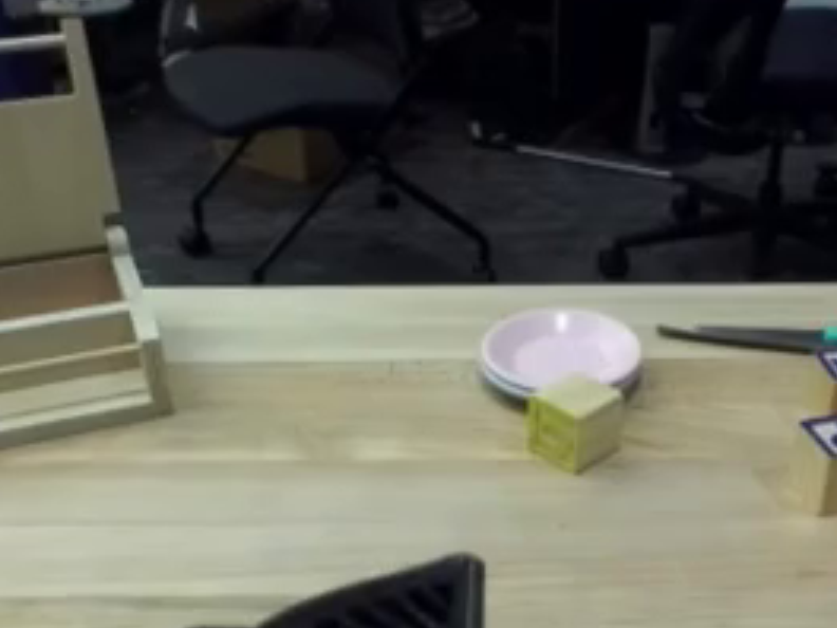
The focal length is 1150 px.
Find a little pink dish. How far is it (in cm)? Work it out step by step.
Location: (550, 344)
Edge pixels: (482, 354), (637, 343)
Apparent size = sqrt((637 - 482)^2 + (354 - 343)^2) = 155 px
True size ≈ 7.8 cm
Distance from the camera = focal length * true size / apparent size = 1150 * 7.8 / 155 = 57.9 cm
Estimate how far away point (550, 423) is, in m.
0.512
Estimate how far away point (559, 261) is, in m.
2.792
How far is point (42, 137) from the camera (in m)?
0.570
